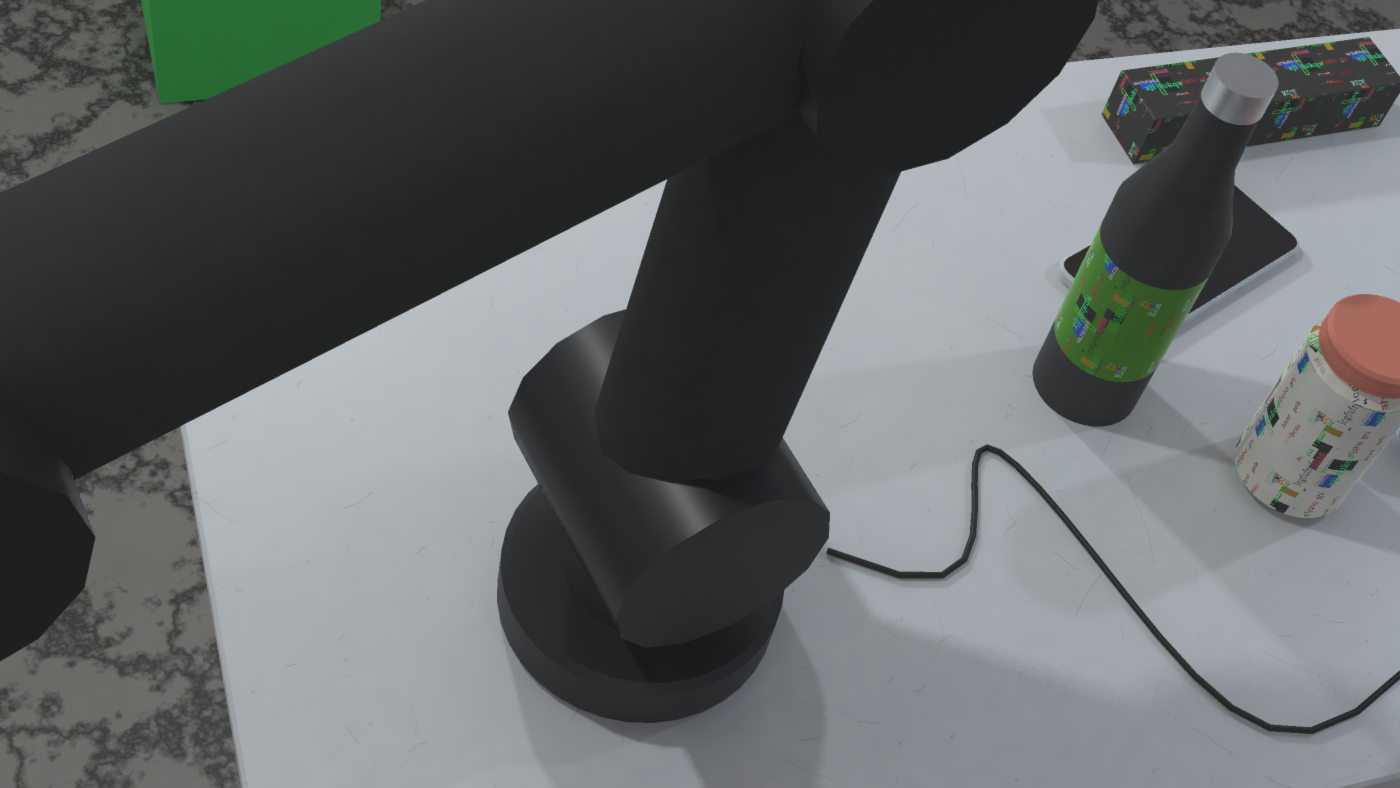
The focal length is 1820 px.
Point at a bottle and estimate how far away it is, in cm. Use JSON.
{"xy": [1152, 254], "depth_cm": 88.7}
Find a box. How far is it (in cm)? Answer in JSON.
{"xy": [1296, 110], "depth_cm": 113.8}
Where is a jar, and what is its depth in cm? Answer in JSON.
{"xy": [1327, 411], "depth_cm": 90.7}
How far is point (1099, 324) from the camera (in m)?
0.935
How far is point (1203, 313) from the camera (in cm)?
105.7
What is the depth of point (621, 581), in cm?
74.2
